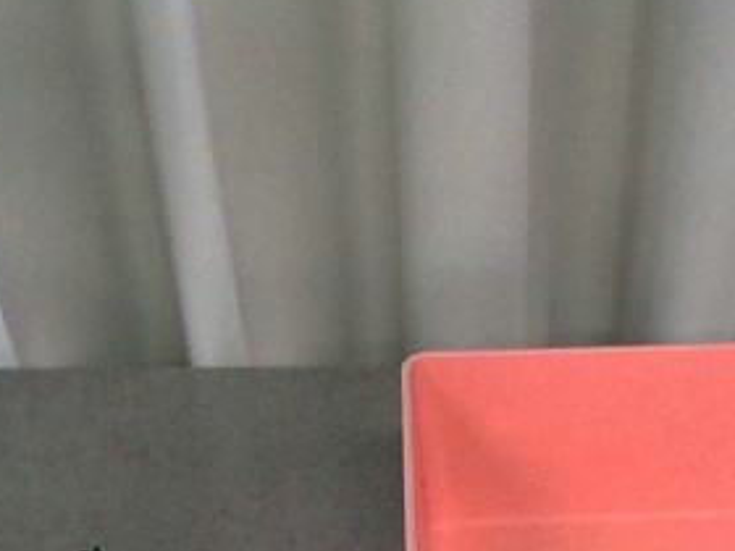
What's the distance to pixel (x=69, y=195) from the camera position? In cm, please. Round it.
70 centimeters
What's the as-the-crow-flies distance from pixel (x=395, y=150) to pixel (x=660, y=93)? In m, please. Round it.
0.17 meters
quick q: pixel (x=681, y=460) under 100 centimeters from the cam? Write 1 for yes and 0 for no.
1
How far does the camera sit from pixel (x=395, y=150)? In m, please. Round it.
0.68 meters
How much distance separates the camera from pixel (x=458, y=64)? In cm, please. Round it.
62 centimeters
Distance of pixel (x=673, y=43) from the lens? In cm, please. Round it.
63 centimeters
